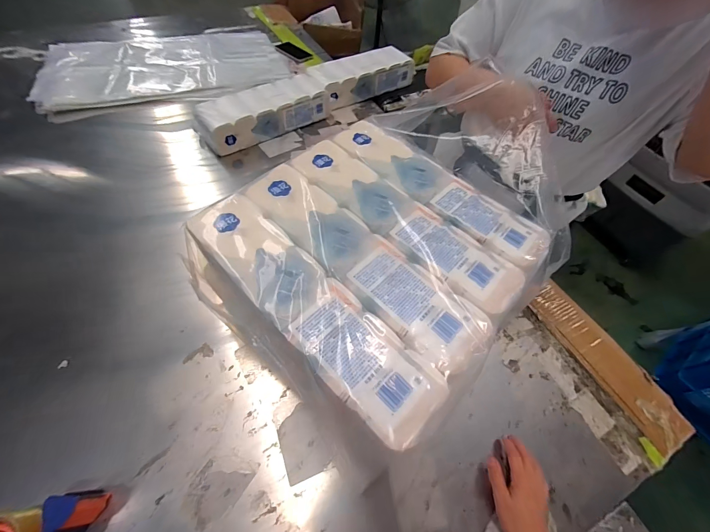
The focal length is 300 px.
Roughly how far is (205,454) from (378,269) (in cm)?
40.7

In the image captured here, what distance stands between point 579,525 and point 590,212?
129.8 centimetres

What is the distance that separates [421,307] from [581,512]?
446mm

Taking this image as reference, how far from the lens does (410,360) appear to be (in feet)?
1.059

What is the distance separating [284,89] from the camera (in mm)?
878

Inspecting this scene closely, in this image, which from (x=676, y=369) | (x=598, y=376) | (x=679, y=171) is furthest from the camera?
(x=676, y=369)

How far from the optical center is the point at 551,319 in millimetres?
643

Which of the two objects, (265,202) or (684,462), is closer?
(265,202)

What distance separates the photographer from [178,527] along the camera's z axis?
1.379ft

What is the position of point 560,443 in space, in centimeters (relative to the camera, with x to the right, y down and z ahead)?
(35.7, 30.9, 51.9)

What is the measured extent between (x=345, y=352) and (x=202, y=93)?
1.060 meters

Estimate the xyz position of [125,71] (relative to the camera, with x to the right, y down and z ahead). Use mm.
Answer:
(-772, -655, 1004)

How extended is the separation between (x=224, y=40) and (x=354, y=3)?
662mm

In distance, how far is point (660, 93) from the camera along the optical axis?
0.507 m

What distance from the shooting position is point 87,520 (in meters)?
0.402

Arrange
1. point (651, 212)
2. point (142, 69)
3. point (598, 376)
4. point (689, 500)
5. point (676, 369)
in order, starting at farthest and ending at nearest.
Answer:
point (651, 212)
point (676, 369)
point (689, 500)
point (142, 69)
point (598, 376)

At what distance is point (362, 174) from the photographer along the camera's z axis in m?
0.479

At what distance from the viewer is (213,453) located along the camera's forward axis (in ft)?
1.560

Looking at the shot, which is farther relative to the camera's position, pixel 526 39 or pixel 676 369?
pixel 676 369

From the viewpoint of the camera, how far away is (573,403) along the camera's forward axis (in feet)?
1.822

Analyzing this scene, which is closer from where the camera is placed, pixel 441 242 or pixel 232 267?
pixel 232 267

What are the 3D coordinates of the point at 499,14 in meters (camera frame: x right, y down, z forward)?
(0.276, -0.480, 0.570)

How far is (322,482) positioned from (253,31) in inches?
62.96
